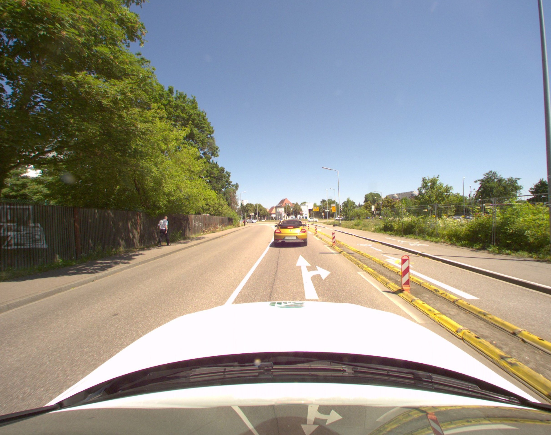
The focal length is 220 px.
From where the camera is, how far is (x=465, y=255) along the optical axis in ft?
24.3

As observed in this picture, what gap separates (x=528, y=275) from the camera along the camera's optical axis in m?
4.91

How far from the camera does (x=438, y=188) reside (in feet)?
70.5

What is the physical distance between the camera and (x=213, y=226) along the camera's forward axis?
85.2 feet

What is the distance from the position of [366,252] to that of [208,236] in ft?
50.4

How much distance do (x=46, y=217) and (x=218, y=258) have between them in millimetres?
5715

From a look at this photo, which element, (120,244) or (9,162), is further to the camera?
(120,244)

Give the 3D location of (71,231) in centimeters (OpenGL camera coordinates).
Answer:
(-758, -50, -848)

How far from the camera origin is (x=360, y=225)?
1023 inches

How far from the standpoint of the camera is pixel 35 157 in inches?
299

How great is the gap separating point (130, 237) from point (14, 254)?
5.34 m

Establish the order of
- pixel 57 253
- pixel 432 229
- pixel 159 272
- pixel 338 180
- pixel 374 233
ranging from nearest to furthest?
1. pixel 159 272
2. pixel 57 253
3. pixel 432 229
4. pixel 374 233
5. pixel 338 180

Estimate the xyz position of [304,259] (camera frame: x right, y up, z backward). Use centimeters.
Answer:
(106, -152, -800)

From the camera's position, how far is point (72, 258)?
8.39 m

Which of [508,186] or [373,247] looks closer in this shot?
[373,247]

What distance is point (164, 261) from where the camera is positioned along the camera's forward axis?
29.0 ft

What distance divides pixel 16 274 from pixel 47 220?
2.09 m

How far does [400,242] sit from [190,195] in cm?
1268

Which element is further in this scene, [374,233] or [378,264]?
[374,233]

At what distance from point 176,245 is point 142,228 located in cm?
205

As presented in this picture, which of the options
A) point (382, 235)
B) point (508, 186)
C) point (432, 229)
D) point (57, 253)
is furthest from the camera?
point (508, 186)

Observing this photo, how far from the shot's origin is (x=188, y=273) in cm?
658

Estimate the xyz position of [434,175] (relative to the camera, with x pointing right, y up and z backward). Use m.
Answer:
(16.06, 4.15, -21.56)
